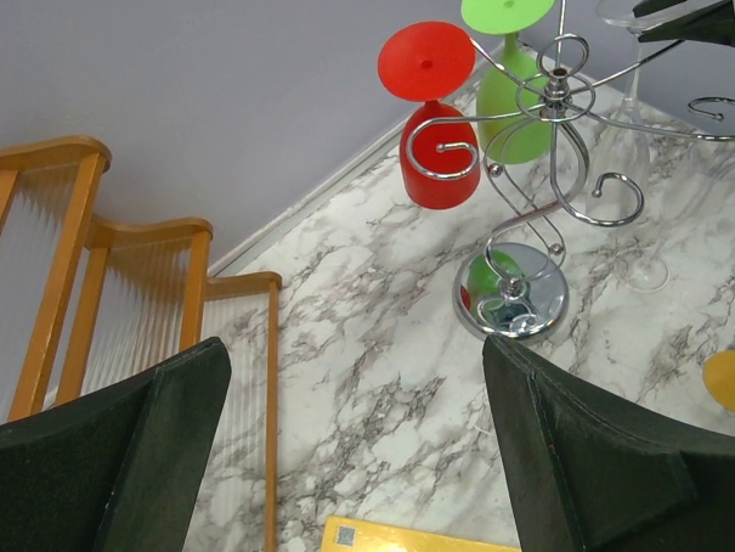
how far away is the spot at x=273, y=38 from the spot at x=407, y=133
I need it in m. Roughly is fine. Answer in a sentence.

The distance from the spot at x=407, y=133 to the spot at x=273, y=38 is 0.25 meters.

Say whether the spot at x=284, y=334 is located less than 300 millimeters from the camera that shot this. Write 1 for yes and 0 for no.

0

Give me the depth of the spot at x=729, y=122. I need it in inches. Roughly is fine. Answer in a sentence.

The z-distance from the camera to the spot at x=729, y=122 is 28 inches.

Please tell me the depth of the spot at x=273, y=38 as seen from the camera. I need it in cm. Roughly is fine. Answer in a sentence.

The spot at x=273, y=38 lies at roughly 57 centimeters from the camera.

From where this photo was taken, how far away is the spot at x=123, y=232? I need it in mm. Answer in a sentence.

Along the camera's viewing axis, the spot at x=123, y=232 is 545 millimeters out.

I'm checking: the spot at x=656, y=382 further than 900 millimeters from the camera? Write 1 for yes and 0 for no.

0

